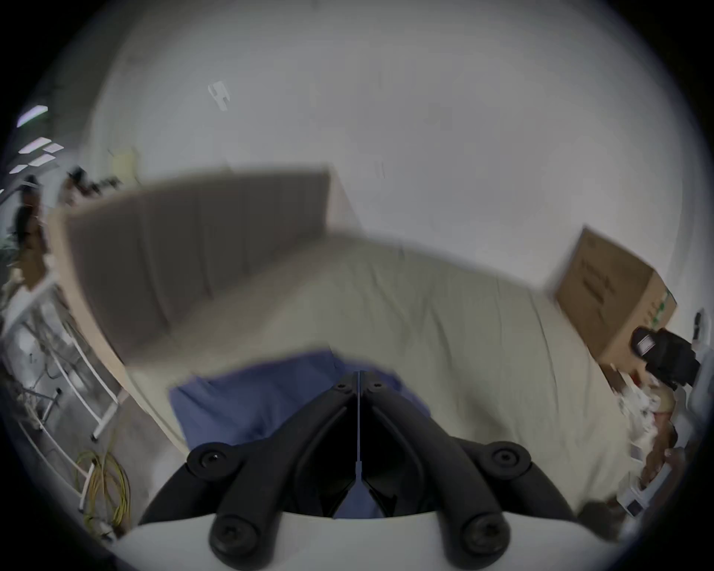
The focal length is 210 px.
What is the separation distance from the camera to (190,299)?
1.465 ft

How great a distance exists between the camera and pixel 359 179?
105.6cm

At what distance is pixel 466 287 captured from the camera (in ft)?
2.653

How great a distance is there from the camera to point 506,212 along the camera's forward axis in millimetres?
887

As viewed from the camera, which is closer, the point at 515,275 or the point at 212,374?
the point at 212,374

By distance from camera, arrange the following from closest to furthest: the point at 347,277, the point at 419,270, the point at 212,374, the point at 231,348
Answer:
the point at 212,374
the point at 231,348
the point at 347,277
the point at 419,270

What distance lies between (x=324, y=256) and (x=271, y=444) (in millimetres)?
839

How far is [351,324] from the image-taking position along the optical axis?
527mm

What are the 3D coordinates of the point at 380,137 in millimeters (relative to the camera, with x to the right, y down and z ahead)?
(118, -768, 915)

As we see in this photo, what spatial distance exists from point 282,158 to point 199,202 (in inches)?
36.55

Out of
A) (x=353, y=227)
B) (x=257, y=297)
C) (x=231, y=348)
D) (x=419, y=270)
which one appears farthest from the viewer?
(x=353, y=227)

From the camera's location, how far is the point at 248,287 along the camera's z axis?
59.4 centimetres

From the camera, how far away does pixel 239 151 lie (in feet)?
3.764

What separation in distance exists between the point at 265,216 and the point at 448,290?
0.716 meters

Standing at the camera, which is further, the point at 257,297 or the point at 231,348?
the point at 257,297

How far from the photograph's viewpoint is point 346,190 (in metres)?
1.105

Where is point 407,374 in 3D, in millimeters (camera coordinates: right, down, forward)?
(106, 185, 413)

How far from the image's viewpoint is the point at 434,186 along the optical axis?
37.73 inches

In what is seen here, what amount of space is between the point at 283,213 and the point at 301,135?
662 millimetres

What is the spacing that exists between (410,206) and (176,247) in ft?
3.374

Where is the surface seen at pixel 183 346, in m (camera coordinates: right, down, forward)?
(-0.395, 0.137, 0.361)

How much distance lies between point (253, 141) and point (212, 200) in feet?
3.457

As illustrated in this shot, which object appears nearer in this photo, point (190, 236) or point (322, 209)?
point (190, 236)
